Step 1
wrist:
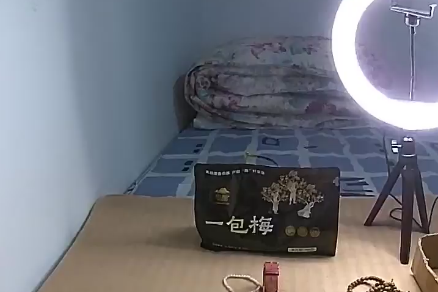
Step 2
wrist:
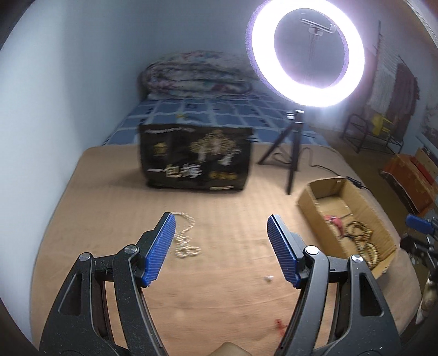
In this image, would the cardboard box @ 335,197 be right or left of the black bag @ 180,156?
right
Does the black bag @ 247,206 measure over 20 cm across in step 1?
no
